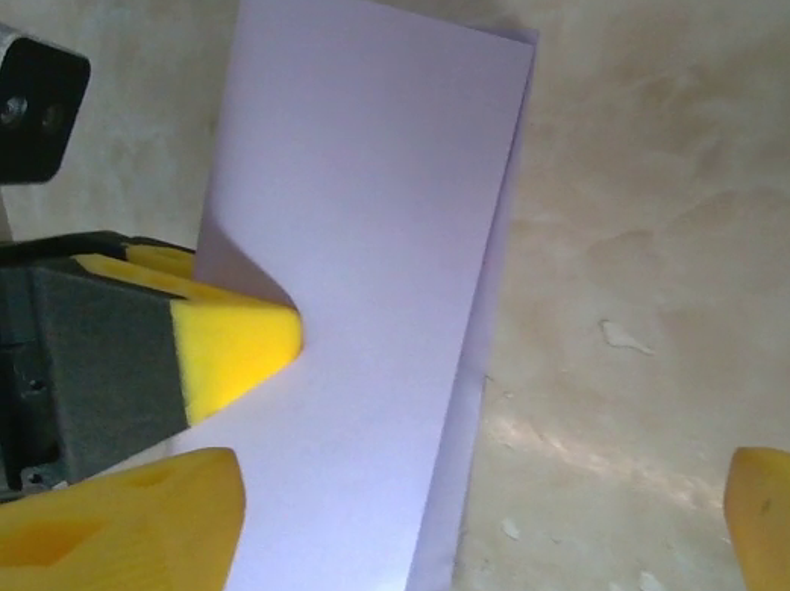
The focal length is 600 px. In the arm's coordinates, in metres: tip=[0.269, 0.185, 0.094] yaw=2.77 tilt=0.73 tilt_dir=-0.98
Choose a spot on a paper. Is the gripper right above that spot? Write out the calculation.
Paper: pixel (369, 125)
Spot straight below the gripper: (666, 367)
Offset right in the picture ≈ -0.083 m
Offset up in the picture ≈ 0.070 m
Picture right, in the arm's axes = (cos(yaw), sin(yaw)) = (cos(2.77), sin(2.77)) = (-0.932, 0.363)
Picture up, in the arm's axes = (-sin(yaw), cos(yaw)) = (-0.363, -0.932)
Move = offset right × picture right + offset up × picture up = -0.083 × (-0.932, 0.363) + 0.070 × (-0.363, -0.932) = (0.052, -0.095) m
Target = tip + move = (0.269, 0.185) + (0.052, -0.095) = (0.321, 0.090) m
Distance to move = √(0.052² + (-0.095)²) = 0.108 m
Lined up (within 0.02 m)? 0.108 ≥ 0.02, so no
